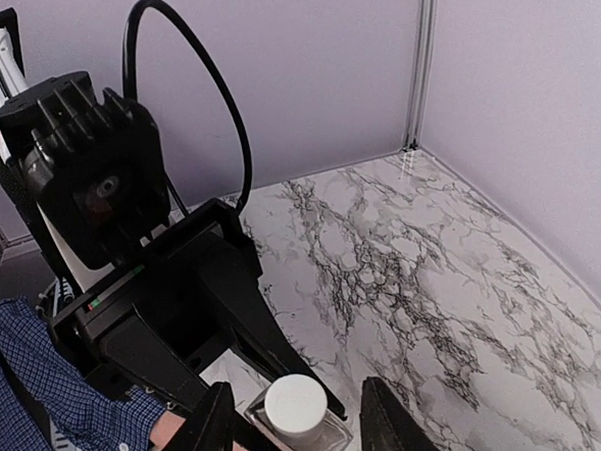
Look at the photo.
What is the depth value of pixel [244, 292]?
12.7cm.

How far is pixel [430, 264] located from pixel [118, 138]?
53.9cm.

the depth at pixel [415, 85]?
78.5cm.

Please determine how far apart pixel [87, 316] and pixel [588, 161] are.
67.3cm.

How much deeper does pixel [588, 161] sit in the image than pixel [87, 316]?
33.4cm.

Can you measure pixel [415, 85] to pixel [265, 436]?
85.1cm.

